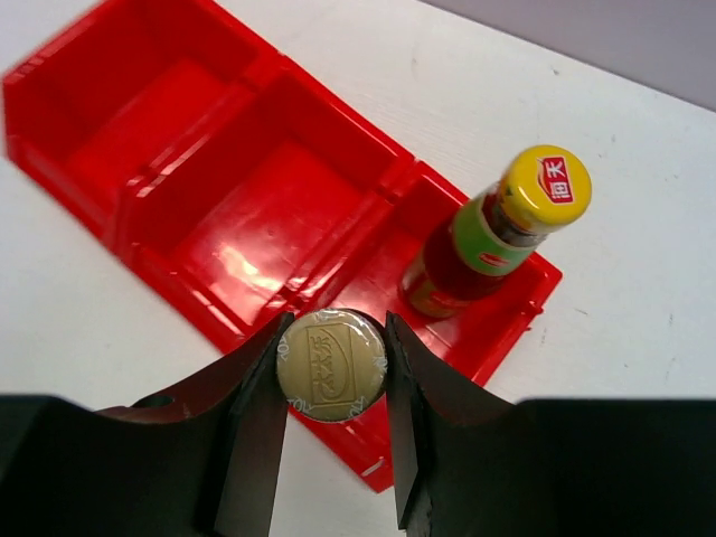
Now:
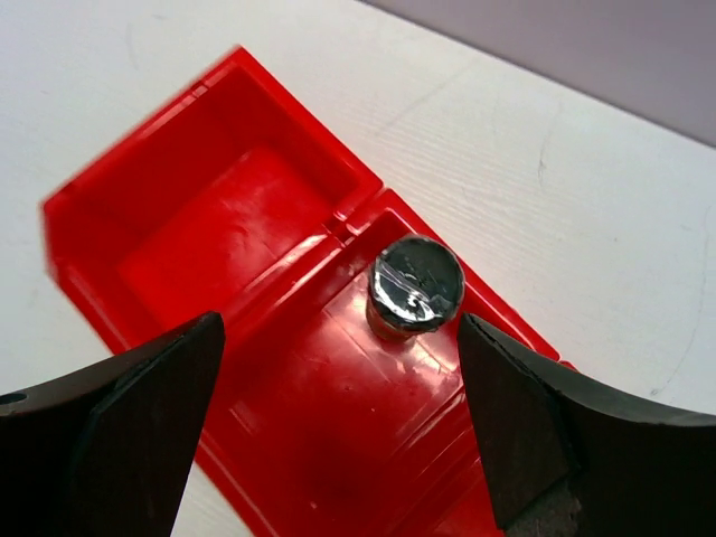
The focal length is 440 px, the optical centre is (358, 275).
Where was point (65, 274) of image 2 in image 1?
[22, 152]
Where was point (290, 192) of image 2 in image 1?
[213, 92]
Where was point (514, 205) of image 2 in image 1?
[394, 91]
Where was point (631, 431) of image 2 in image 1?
on the gripper
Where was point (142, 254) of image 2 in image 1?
[90, 148]
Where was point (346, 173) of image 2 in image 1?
[251, 45]
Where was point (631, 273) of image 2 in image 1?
[486, 134]
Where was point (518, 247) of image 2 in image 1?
[400, 121]
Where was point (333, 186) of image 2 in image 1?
[244, 62]
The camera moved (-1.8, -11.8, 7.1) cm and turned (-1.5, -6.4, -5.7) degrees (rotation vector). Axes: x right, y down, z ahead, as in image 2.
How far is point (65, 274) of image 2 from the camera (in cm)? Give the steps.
Same point in image 1: (22, 152)
Lens distortion: small
With the camera's turn undone = (22, 152) rotated by (1.5, 6.4, 5.7) degrees = (105, 120)
Shift in y = 120 − 274 = -154 px
Pixels from centre = 120 − 275 = -155 px
Depth = (focal length × move down − pixels from centre × move ahead) / shift = (440 × (-11.8) − (-155) × 7.1) / (-154) = (-5192 − (-1100.5)) / (-154) = -4091.5 / (-154) = 26.6 cm
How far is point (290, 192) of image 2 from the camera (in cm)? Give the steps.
Same point in image 1: (213, 92)
Lens distortion: small
With the camera's turn undone = (213, 92) rotated by (1.5, 6.4, 5.7) degrees = (283, 73)
Shift in y = 73 − 192 = -119 px
Pixels from centre = 73 − 275 = -202 px
Depth = (focal length × move down − pixels from centre × move ahead) / shift = (440 × (-11.8) − (-202) × 7.1) / (-119) = (-5192 − (-1434.2)) / (-119) = -3757.8 / (-119) = 31.6 cm
